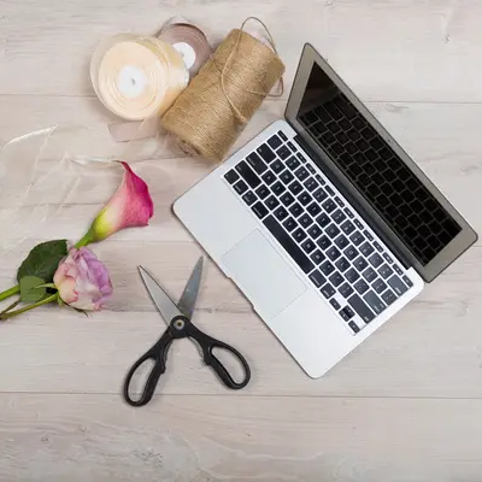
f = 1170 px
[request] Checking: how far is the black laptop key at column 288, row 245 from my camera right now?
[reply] Estimated at 1.57 m.
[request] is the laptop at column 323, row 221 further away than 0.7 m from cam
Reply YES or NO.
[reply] YES
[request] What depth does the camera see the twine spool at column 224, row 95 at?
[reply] 1.55 m, roughly.
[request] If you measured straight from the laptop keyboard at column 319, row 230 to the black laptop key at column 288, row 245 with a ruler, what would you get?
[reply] Approximately 0.05 m.
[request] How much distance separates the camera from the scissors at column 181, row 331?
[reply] 1.53 m from the camera.
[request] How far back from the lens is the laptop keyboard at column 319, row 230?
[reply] Estimated at 1.57 m.
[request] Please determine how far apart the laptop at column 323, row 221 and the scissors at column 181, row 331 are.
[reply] They're about 0.24 m apart.
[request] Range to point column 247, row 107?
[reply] Maybe 1.57 m.
